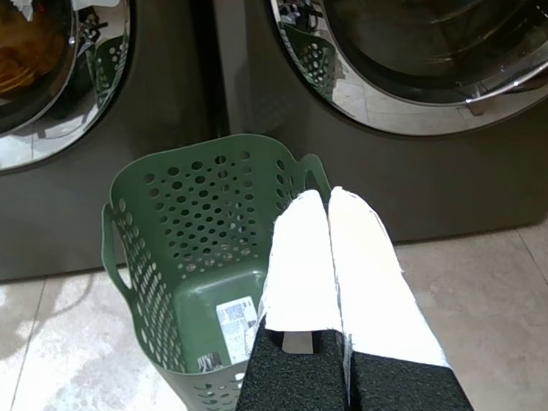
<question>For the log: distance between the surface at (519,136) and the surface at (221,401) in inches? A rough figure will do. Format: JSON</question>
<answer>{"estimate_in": 25}</answer>
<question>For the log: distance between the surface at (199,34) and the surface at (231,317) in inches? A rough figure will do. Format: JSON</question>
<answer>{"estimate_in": 20}</answer>
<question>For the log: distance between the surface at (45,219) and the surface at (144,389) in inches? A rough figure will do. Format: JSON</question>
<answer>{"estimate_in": 14}</answer>
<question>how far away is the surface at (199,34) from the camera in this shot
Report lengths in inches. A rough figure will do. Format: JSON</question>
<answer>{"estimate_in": 28}</answer>
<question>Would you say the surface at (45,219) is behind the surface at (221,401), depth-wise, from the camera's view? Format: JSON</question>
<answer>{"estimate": true}</answer>
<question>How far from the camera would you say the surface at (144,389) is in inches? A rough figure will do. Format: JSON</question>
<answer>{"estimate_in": 32}</answer>
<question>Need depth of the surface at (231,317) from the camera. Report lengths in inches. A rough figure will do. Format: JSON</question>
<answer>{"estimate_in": 35}</answer>
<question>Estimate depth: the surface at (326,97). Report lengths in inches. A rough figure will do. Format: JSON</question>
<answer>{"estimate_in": 28}</answer>
